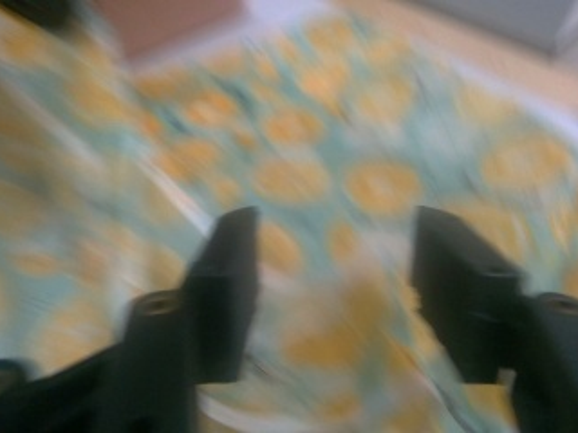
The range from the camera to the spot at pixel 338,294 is 8.0 inches.
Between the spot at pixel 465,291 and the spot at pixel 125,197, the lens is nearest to the spot at pixel 465,291.
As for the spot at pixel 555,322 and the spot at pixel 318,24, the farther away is the spot at pixel 318,24.
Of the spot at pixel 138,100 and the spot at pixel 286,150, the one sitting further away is the spot at pixel 138,100.
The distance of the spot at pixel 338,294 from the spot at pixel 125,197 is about 5.8 inches.
